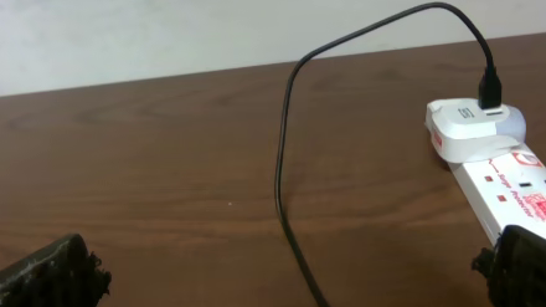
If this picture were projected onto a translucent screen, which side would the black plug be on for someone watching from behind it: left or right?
left
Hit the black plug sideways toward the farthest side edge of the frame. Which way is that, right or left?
left
